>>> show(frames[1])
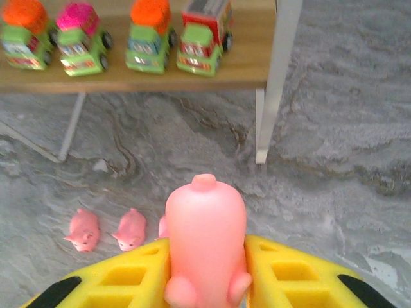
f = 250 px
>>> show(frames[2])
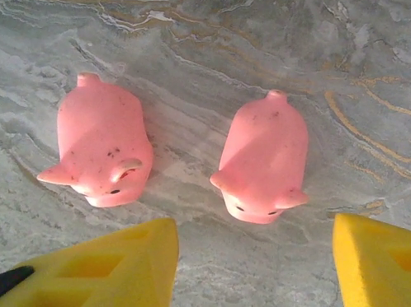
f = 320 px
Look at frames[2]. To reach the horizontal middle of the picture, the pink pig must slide right.
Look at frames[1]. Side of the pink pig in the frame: left.
